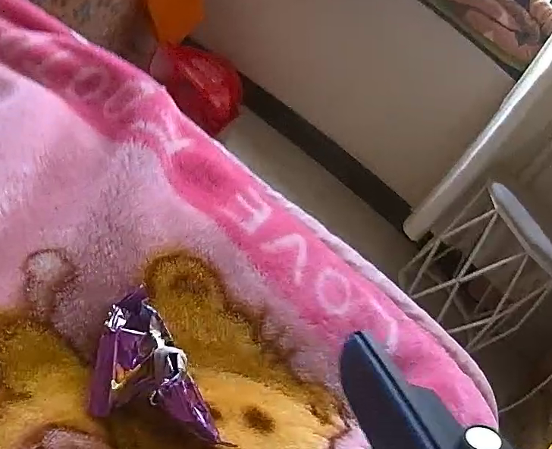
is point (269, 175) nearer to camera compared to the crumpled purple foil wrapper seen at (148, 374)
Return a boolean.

False

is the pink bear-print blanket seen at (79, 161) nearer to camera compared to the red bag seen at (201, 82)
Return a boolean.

True

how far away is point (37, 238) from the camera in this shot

203 millimetres.

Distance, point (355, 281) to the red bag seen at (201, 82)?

1107 millimetres.

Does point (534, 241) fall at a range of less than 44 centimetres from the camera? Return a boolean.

False

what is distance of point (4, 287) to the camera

179 millimetres.

